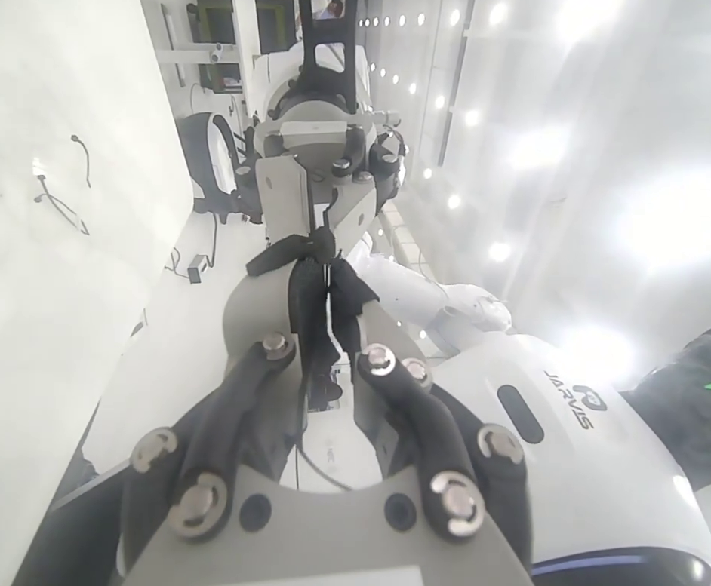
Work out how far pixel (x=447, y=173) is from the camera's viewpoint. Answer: about 210.0 in
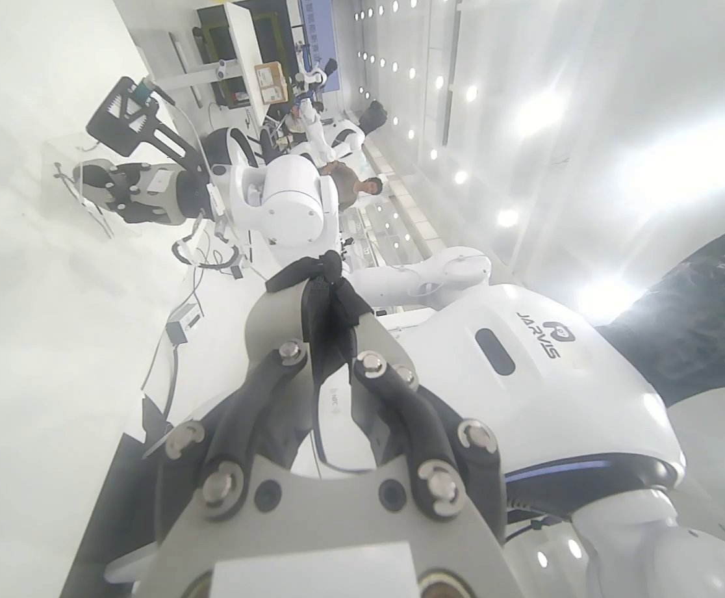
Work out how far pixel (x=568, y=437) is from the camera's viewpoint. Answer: about 13.1 in
